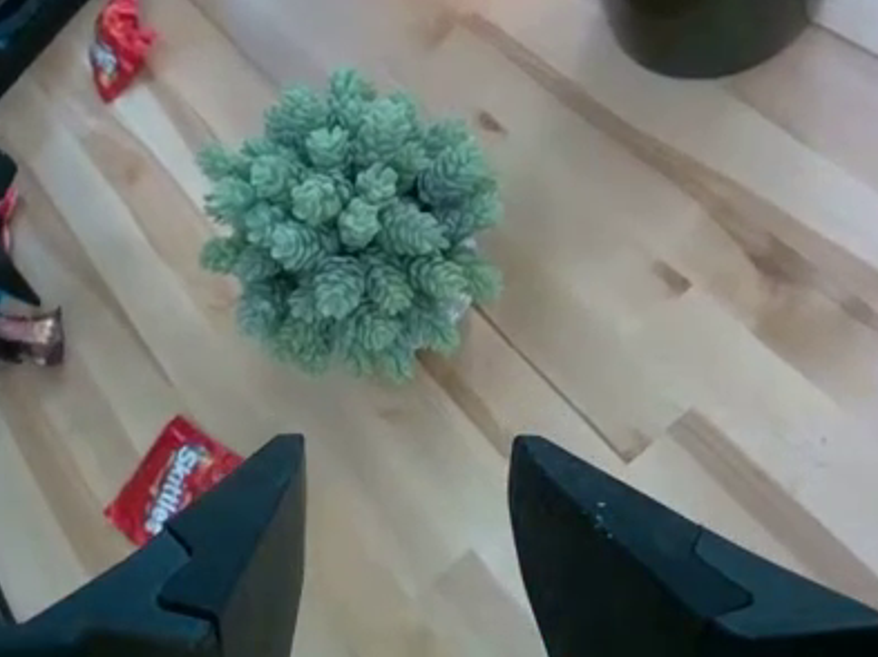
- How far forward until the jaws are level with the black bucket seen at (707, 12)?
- Still 0.27 metres.
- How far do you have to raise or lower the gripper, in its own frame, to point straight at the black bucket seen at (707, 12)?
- Move 0.09 metres up.
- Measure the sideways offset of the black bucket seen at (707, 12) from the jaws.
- Close to 0.15 metres to the right.
